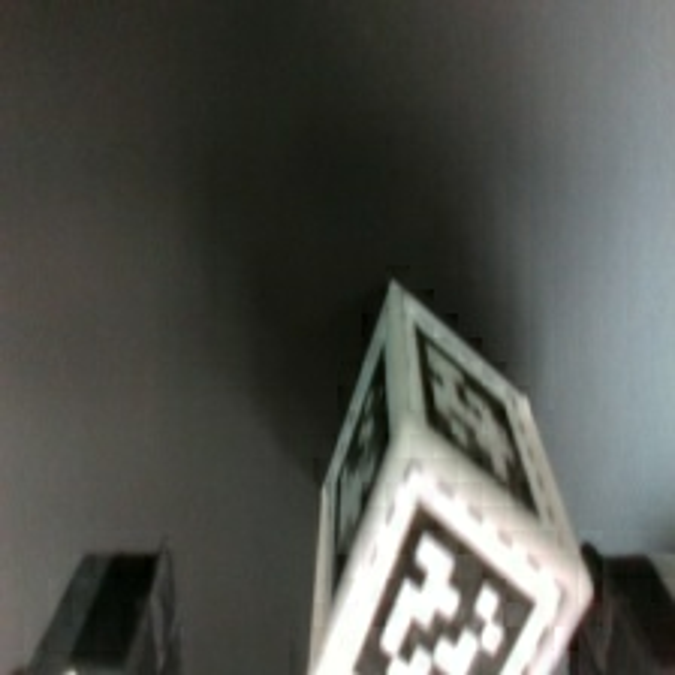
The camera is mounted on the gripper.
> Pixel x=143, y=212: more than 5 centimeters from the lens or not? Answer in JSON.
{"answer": true}
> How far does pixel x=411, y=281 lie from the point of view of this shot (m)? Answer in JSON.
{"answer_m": 0.09}
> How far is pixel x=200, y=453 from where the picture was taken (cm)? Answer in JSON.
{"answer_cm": 10}
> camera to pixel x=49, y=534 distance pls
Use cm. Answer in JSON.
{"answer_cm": 11}
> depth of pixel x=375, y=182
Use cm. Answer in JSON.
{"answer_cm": 9}
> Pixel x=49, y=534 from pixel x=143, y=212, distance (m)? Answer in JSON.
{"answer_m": 0.05}
